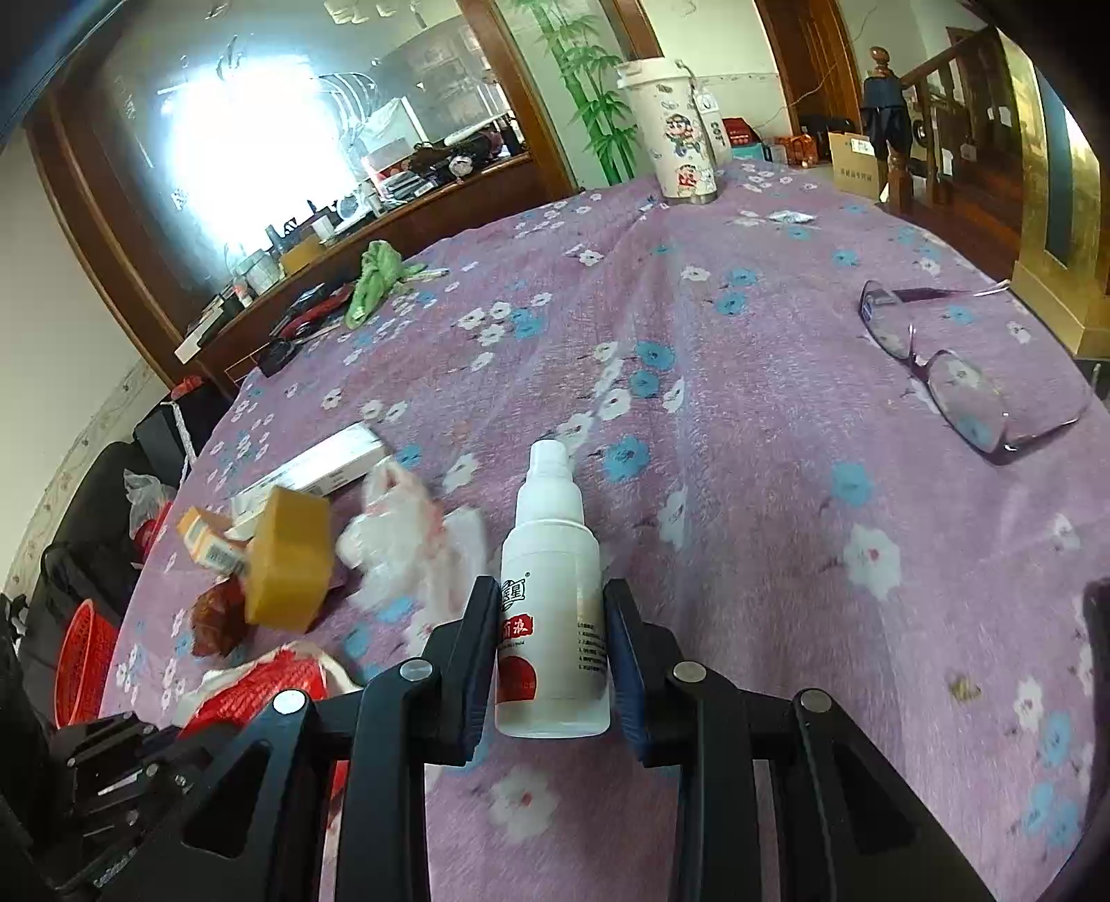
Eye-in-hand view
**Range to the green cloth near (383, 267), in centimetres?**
approx. 51.4 cm

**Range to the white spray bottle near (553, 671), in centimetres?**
approx. 9.6 cm

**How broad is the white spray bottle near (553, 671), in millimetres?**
approx. 26 mm

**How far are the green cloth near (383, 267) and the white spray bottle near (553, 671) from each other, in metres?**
approx. 0.589 m

